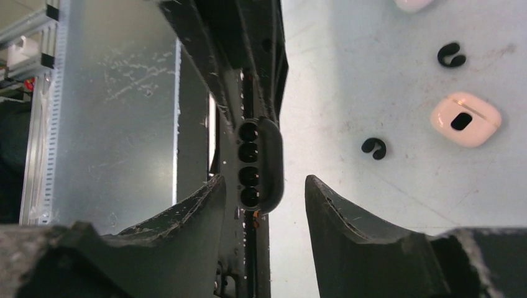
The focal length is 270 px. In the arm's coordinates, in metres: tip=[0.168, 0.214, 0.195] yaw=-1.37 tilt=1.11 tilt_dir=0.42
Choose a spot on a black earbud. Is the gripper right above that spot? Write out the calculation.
Black earbud: pixel (372, 142)
Where the gripper would land: (281, 183)
Error right in the image ≈ 0.050 m
Error up in the image ≈ 0.050 m
Image right, in the arm's axes = (cos(yaw), sin(yaw)) = (cos(-1.37), sin(-1.37)) = (0.199, -0.980)
Image up, in the arm's axes = (-sin(yaw), cos(yaw)) = (0.980, 0.199)
Move = error right · image right + error up · image up = 0.050 · (0.199, -0.980) + 0.050 · (0.980, 0.199) = (0.059, -0.039) m
Goal = tip + move = (0.168, 0.214) + (0.059, -0.039) = (0.227, 0.175) m
Length of the move = √(0.059² + (-0.039)²) = 0.071 m
Lined up (within 0.02 m)? 0.071 ≥ 0.02, so no
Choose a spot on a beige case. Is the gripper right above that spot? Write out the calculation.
Beige case: pixel (460, 102)
Where the gripper would land: (281, 183)
Error right in the image ≈ 0.132 m
Error up in the image ≈ 0.079 m
Image right, in the arm's axes = (cos(yaw), sin(yaw)) = (cos(-1.37), sin(-1.37)) = (0.199, -0.980)
Image up, in the arm's axes = (-sin(yaw), cos(yaw)) = (0.980, 0.199)
Move = error right · image right + error up · image up = 0.132 · (0.199, -0.980) + 0.079 · (0.980, 0.199) = (0.104, -0.114) m
Goal = tip + move = (0.168, 0.214) + (0.104, -0.114) = (0.272, 0.100) m
Length of the move = √(0.104² + (-0.114)²) = 0.154 m
Lined up (within 0.02 m)? 0.154 ≥ 0.02, so no
